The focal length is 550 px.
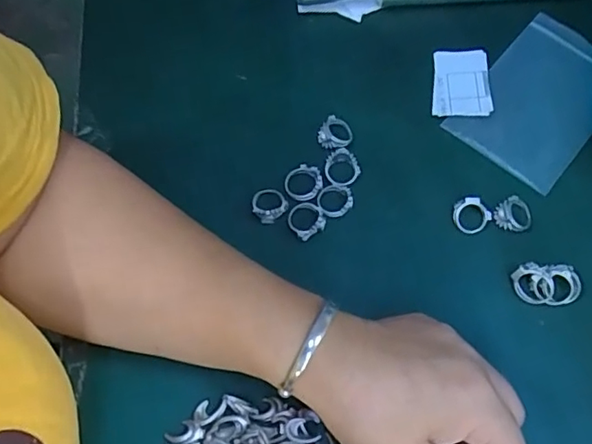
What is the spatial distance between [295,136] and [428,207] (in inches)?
3.80

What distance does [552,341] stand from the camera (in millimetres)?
310

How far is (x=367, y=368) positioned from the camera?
244 millimetres

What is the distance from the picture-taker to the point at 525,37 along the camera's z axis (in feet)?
1.259

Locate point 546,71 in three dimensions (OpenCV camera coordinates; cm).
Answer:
(17.3, -10.4, 37.6)

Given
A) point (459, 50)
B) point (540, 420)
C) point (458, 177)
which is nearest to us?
point (540, 420)

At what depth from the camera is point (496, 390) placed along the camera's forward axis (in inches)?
10.02

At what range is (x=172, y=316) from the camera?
262 mm

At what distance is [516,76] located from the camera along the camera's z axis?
1.224ft

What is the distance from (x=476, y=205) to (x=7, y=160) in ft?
0.827

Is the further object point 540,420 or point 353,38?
point 353,38

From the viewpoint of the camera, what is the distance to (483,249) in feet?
1.085

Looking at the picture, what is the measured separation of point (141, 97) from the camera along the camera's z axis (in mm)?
402

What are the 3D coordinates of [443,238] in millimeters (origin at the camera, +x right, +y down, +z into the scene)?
(90, 10, 335)

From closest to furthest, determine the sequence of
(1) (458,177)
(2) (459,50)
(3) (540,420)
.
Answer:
(3) (540,420) < (1) (458,177) < (2) (459,50)

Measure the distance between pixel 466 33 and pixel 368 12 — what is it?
7.2cm

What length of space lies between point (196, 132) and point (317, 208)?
0.104 meters

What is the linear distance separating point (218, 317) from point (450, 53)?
0.250m

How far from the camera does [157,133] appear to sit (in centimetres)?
38.2

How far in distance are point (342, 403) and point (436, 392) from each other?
1.63 inches

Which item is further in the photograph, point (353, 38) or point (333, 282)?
point (353, 38)

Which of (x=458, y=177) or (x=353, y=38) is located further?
(x=353, y=38)

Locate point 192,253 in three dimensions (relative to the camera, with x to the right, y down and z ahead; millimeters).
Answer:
(-51, 15, 273)
